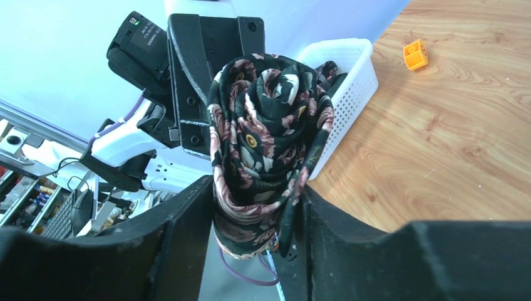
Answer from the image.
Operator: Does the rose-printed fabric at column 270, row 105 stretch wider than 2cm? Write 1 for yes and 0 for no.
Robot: 1
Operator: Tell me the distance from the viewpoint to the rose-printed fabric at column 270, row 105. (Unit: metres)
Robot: The rose-printed fabric at column 270, row 105 sits about 0.111m away.
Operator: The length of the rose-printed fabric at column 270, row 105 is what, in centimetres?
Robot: It measures roughly 9.1cm.
